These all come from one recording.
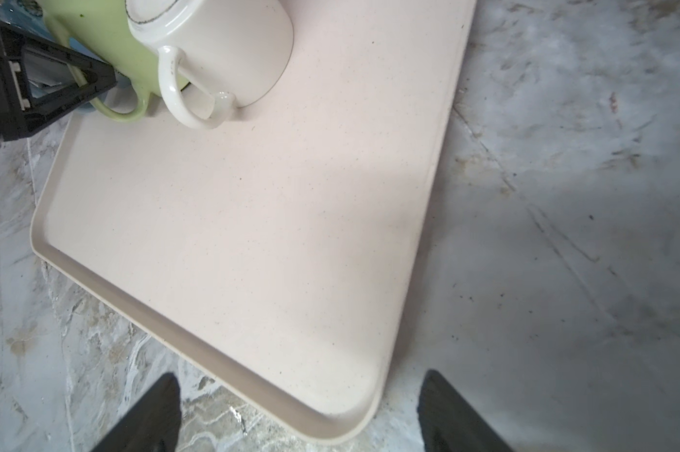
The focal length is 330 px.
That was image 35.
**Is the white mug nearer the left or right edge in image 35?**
Left

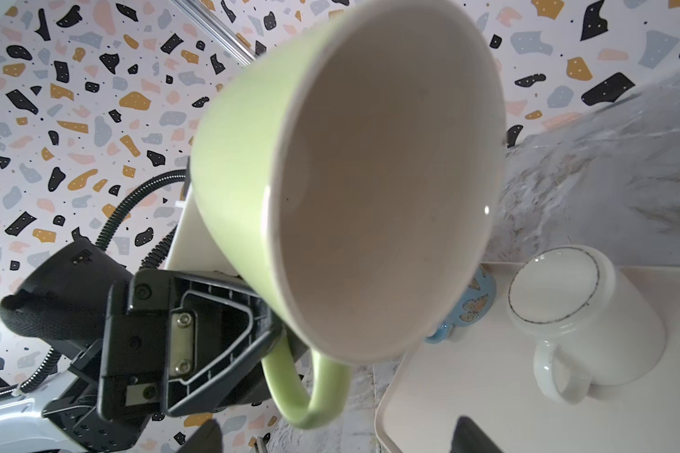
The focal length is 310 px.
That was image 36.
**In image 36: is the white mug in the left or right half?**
Right

